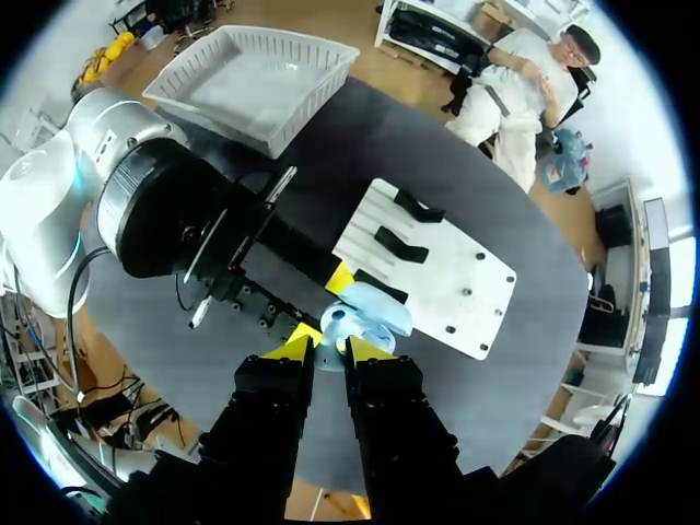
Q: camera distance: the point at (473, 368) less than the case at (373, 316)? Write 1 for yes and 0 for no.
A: 0
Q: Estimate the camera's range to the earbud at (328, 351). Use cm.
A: 11.5 cm
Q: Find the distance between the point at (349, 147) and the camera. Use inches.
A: 12.8 in
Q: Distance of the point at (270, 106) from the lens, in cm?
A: 32.3 cm
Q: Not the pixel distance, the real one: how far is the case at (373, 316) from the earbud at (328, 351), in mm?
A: 33 mm
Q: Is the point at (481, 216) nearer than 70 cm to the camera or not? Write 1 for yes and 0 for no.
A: 1
